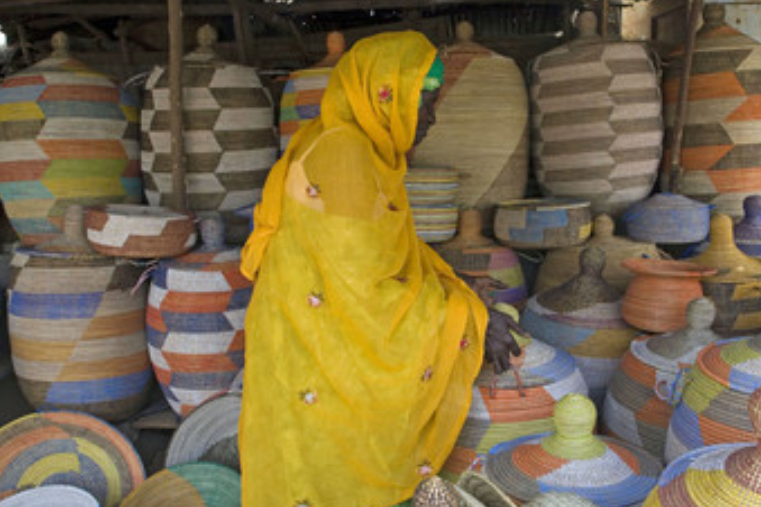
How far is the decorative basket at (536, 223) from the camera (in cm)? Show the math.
Opposite edges: (493, 223), (592, 223)
Physical size ~ 32.6 cm
Apparent size = 592 - 493 = 99 px
Focal length ~ 660 px
Depth = focal length * physical size / apparent size = 660 * 32.6 / 99 = 217.3 cm
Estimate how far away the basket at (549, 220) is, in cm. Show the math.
Opposite edges: (493, 223), (592, 223)
Physical size ~ 32.6 cm
Apparent size = 592 - 493 = 99 px
Depth = focal length * physical size / apparent size = 660 * 32.6 / 99 = 217.3 cm
